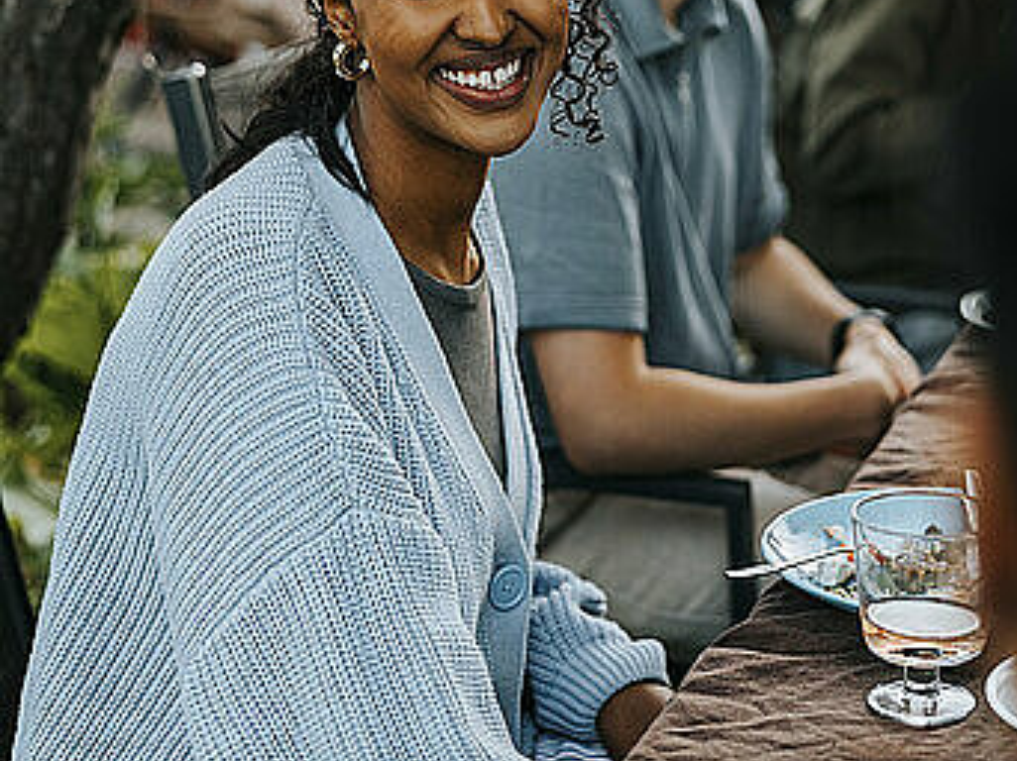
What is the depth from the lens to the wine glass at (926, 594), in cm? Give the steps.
Opposite edges: (908, 490), (932, 729)
Physical size parallel to the image plane ≈ 19.3 cm
Size in pixels = √((932 - 908)² + (729 - 490)²) = 240 px
Focal length ≈ 2170 px
Distance = focal length · physical size / size in pixels = 2170 · 19.3 / 240 = 174.5 cm
